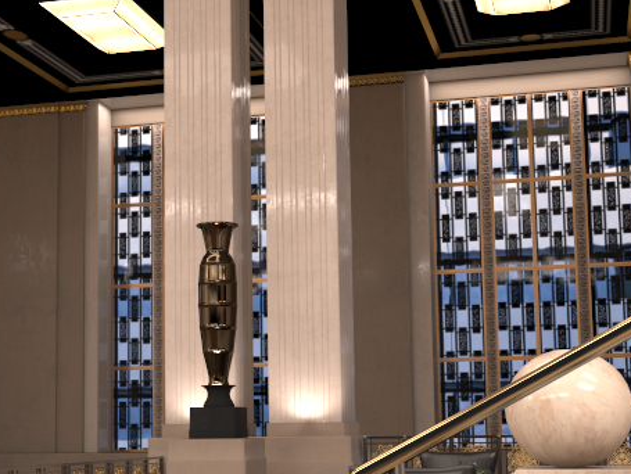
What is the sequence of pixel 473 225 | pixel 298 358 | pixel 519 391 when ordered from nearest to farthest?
pixel 519 391 → pixel 298 358 → pixel 473 225

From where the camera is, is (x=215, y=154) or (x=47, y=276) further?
(x=47, y=276)

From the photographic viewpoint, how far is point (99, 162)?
19639mm

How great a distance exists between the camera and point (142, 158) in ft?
65.9

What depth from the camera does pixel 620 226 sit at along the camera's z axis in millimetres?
18256

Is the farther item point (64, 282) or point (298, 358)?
point (64, 282)

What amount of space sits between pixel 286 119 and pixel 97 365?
8517 mm

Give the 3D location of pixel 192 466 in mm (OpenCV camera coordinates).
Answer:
(-1010, 1877, 9890)

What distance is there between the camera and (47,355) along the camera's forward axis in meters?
19.2

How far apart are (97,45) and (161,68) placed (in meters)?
1.95

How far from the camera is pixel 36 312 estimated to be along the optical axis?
63.6 feet

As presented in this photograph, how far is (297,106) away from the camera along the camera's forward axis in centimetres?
1185

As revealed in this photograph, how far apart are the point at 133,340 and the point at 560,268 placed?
22.4 feet

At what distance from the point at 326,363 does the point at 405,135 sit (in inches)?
305

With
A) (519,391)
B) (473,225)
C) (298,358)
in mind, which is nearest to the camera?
(519,391)

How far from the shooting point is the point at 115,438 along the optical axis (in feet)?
63.9

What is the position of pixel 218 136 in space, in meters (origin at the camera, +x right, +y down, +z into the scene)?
(-0.95, -0.98, 11.98)

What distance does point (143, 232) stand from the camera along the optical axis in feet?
65.2

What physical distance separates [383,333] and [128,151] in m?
5.39

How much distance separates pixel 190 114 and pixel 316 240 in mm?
1824

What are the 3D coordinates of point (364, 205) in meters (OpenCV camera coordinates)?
(0.72, -0.46, 18.46)

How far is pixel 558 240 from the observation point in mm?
18417

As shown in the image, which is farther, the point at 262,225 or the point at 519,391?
the point at 262,225
